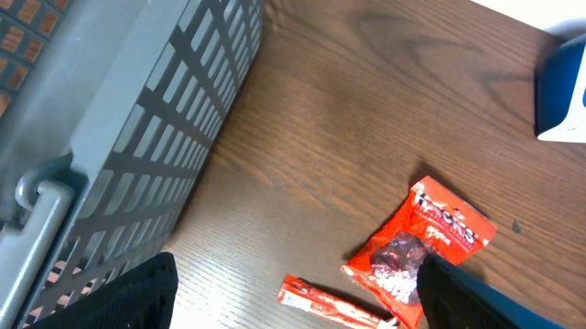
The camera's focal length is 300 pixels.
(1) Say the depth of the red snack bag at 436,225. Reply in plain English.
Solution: Estimated at 34.8 cm.
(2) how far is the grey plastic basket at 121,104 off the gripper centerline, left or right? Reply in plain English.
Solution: About 6.9 cm left, I think.
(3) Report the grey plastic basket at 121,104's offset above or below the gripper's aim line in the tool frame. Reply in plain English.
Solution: Just 4.2 cm up.
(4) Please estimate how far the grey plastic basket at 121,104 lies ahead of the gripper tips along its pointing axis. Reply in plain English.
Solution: Looks like 4.7 cm.
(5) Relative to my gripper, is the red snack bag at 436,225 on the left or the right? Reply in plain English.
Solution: Right, no doubt.
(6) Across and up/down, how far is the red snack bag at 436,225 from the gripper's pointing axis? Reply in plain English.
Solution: It's 16.6 cm right and 14.5 cm down in the gripper's frame.
